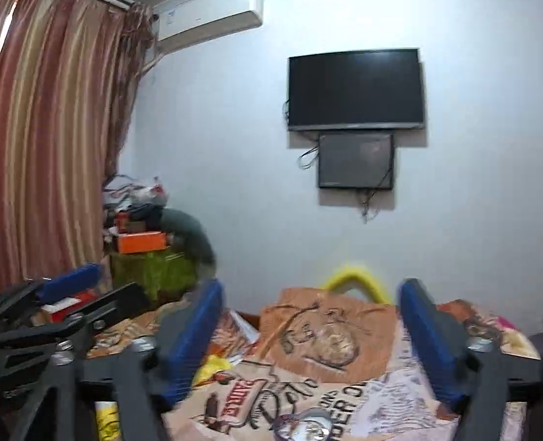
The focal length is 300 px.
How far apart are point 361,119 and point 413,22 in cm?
68.6

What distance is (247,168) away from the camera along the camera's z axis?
70.83 inches

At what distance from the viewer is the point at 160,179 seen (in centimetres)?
210.9

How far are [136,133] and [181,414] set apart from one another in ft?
7.221

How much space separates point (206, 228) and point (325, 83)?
1.163 metres

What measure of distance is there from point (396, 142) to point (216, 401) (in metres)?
1.401

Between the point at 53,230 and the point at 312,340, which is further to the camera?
the point at 53,230

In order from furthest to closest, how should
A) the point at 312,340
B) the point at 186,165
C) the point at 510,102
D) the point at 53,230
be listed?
1. the point at 186,165
2. the point at 53,230
3. the point at 510,102
4. the point at 312,340

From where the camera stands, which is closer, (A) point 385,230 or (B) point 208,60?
(A) point 385,230

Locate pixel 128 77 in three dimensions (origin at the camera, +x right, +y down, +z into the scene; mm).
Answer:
(-1159, -1098, 2001)

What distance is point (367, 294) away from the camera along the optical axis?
1.551m

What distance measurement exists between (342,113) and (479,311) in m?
1.135

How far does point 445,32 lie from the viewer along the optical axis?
1205 mm

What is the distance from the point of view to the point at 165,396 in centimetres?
7.5

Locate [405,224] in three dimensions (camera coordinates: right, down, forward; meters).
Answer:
(0.689, 0.024, 1.454)

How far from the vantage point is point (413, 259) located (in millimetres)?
1457

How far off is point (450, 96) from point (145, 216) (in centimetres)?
180.7

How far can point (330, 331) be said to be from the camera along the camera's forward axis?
796 mm

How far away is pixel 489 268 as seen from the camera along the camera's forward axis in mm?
1280

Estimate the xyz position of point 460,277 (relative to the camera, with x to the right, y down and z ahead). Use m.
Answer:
(0.988, 0.314, 1.356)

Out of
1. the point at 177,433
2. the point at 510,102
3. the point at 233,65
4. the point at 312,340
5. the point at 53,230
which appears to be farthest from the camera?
the point at 233,65

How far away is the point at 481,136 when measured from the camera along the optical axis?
48.12 inches

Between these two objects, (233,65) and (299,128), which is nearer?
(299,128)
